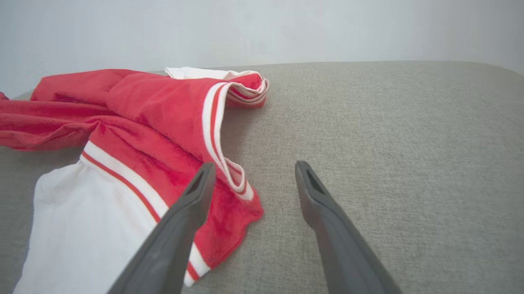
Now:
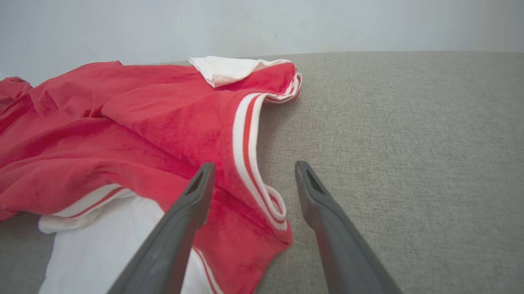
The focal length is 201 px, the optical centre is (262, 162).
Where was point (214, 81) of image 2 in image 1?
hidden
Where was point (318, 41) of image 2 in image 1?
[292, 52]
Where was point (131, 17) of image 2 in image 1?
[110, 27]
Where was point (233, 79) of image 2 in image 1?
hidden
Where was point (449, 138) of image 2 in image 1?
[390, 140]
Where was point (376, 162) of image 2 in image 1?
[324, 162]
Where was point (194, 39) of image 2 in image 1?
[174, 49]
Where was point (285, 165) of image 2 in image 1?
[246, 167]
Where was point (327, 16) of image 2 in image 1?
[299, 28]
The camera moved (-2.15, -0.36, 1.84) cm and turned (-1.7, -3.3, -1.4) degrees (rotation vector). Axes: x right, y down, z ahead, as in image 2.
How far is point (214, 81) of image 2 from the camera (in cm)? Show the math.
In image 1: hidden, so can't triangulate
Depth ≈ 23.0 cm
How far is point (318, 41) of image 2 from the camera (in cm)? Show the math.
In image 1: (292, 52)
Lens distortion: small
Without the rotation = (292, 52) rotated by (1.7, 3.3, 1.4) degrees = (307, 44)
Parallax in x = 307 − 318 = -11 px
Pixels from centre = 307 − 262 = 45 px
Depth = (focal length × move right − pixels from centre × move ahead) / parallax = (201 × (-2.15) − 45 × 1.84) / (-11) = (-432.15 − 82.8) / (-11) = -514.95 / (-11) = 46.8 cm
